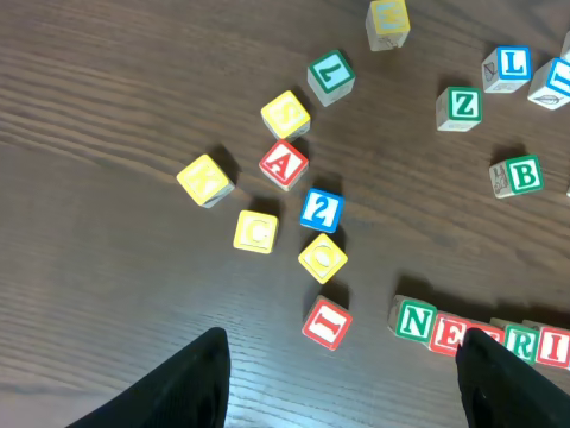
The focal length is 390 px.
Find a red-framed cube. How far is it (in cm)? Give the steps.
Position in the image: (284, 164)
Opposite edges: (269, 152), (299, 177)
Apparent span = sqrt((299 - 269)^2 + (177 - 152)^2) = 39 px
Real span: about 3.1 cm
Depth = focal length * real span / apparent span = 390 * 3.1 / 39 = 31.0 cm
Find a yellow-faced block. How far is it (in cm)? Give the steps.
Position in the image: (323, 259)
Opposite edges: (309, 245), (336, 272)
Apparent span = sqrt((336 - 309)^2 + (272 - 245)^2) = 38 px
Real span: about 3.0 cm
Depth = focal length * real span / apparent span = 390 * 3.0 / 38 = 30.8 cm
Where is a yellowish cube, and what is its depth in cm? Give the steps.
Position in the image: (208, 184)
Opposite edges: (190, 164), (219, 199)
Apparent span = sqrt((219 - 190)^2 + (199 - 164)^2) = 45 px
Real span: about 3.5 cm
Depth = focal length * real span / apparent span = 390 * 3.5 / 45 = 30.3 cm
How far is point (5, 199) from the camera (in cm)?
31.5
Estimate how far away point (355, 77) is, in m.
0.35
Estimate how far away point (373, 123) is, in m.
0.35
